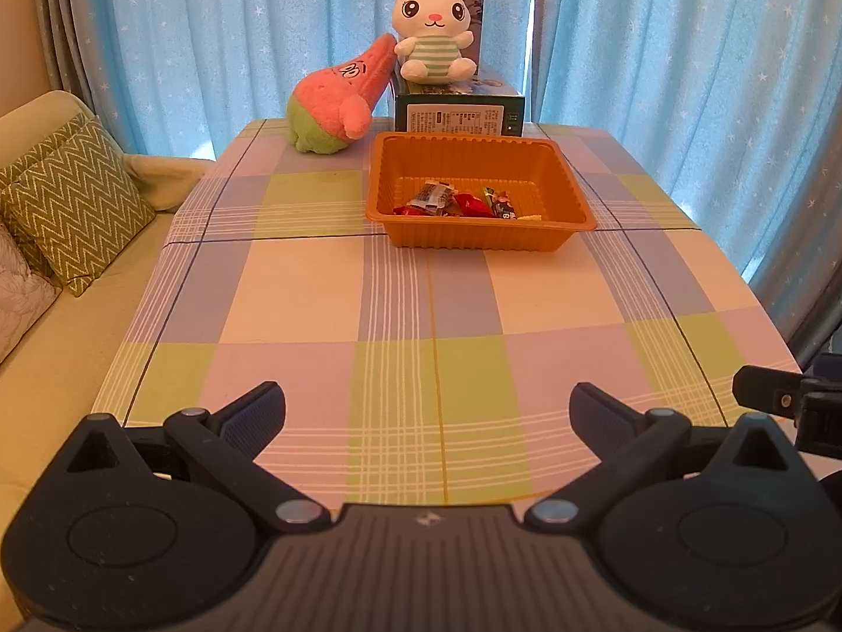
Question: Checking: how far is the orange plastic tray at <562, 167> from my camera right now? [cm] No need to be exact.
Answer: 58 cm

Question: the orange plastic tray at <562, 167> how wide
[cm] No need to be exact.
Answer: 27 cm

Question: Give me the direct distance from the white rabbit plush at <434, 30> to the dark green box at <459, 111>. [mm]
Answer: 133 mm

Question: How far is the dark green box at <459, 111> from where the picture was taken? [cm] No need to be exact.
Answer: 64 cm

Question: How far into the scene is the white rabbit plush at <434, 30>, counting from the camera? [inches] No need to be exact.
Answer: 23 in

